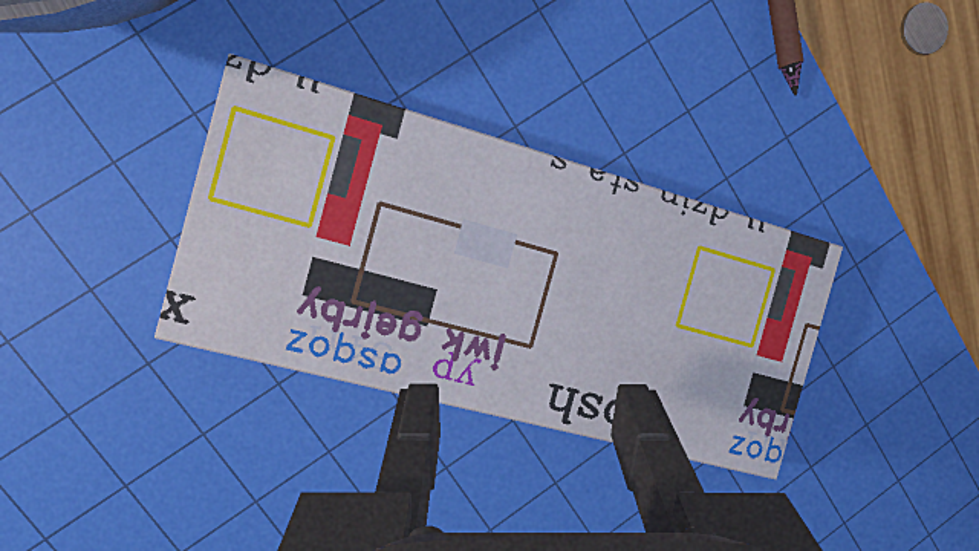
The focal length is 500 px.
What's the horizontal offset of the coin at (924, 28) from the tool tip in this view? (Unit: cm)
The side offset from the fingertips to the coin at (924, 28) works out to 18.1 cm right.

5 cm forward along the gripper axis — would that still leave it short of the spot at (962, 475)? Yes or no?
Yes.

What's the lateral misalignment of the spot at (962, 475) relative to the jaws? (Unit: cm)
Taken left-right from the claw, the spot at (962, 475) is located 21.3 cm right.

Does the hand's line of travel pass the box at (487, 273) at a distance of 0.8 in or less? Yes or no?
Yes.

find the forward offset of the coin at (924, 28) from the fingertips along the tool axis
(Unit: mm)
The gripper's remaining advance to be level with the coin at (924, 28) is 149 mm.

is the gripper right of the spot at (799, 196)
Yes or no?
No.

